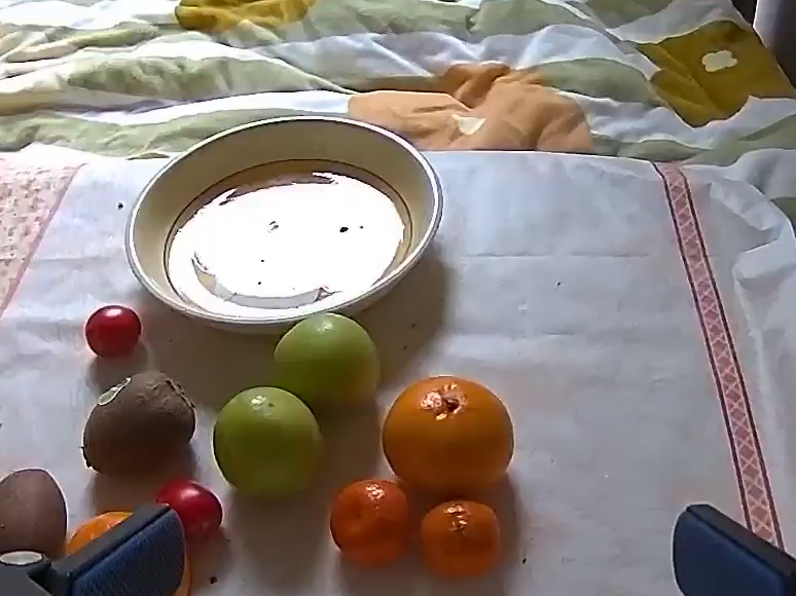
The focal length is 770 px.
The distance separating the orange at pixel (448, 434) and the small red fruit at pixel (196, 504) is roughly one hundred twenty-five millimetres.
Looking at the small red fruit at pixel (196, 504) and the white bowl at pixel (283, 220), the one further back is the white bowl.
A gripper closing on the orange at pixel (448, 434) needs an opening of about sixty-one millimetres.
In camera coordinates, the orange at pixel (448, 434) has a depth of three hundred forty-seven millimetres.
